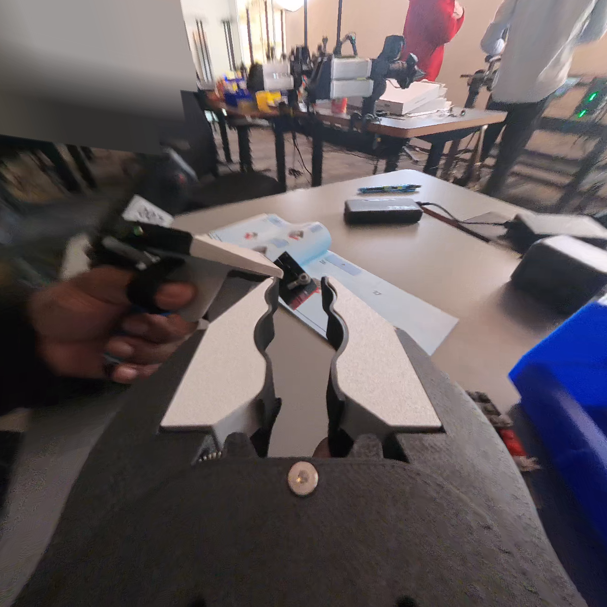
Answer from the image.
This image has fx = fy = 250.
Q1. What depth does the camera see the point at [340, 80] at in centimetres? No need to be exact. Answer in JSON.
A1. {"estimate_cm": 101}

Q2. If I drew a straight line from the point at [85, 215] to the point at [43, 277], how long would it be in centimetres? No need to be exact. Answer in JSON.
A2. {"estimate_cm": 47}

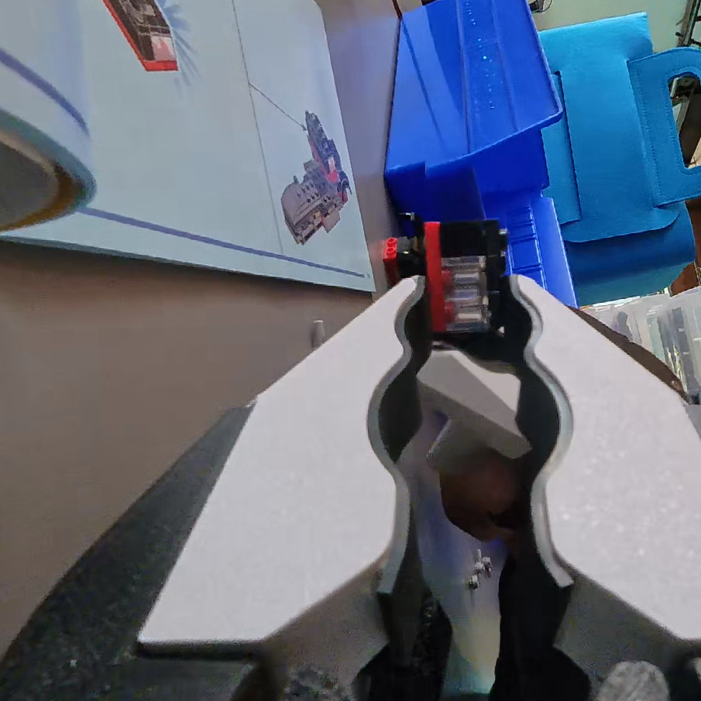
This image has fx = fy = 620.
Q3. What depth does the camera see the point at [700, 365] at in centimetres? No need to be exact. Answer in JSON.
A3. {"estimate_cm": 173}

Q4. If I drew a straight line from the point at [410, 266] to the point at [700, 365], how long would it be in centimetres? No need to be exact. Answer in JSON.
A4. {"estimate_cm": 177}

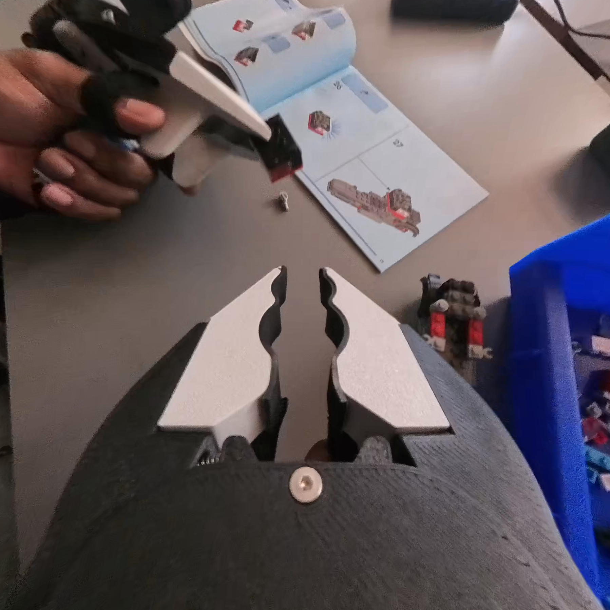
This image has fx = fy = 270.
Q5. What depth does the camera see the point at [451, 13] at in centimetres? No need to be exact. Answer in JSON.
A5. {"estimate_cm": 29}

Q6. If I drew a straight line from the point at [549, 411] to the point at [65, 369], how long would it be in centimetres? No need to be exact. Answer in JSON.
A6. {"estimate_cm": 30}

